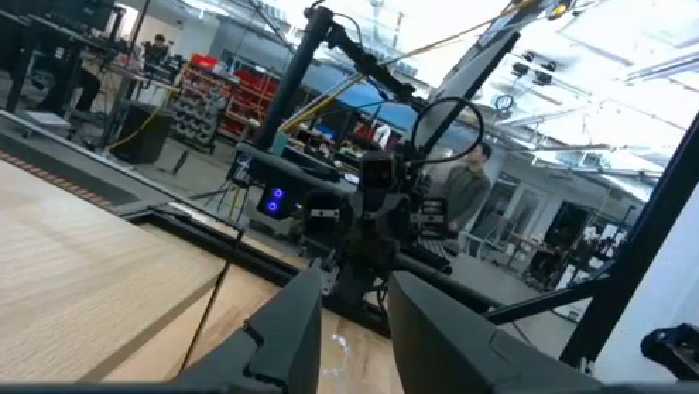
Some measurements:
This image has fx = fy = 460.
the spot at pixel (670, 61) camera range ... 3649 mm
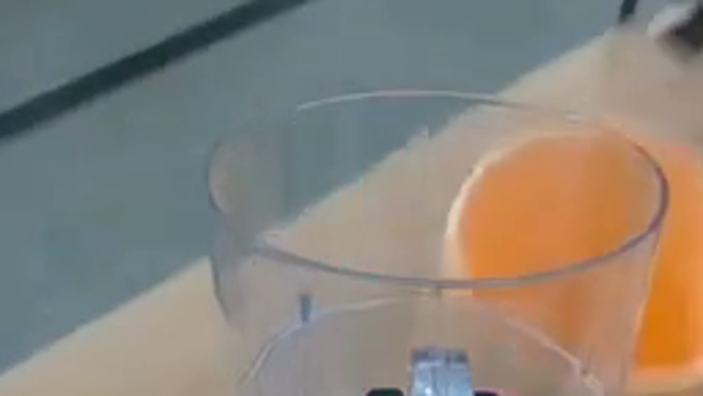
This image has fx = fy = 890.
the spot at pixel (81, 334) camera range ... 312 mm
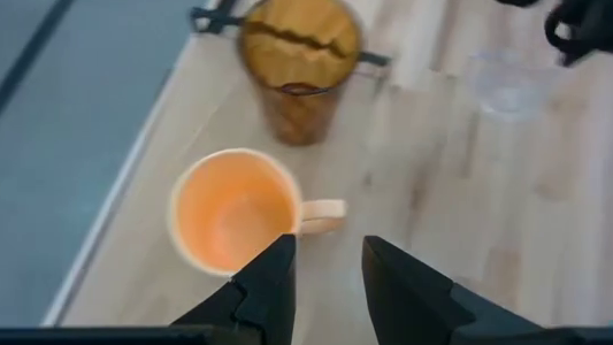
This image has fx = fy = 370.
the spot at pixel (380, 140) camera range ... 524 mm
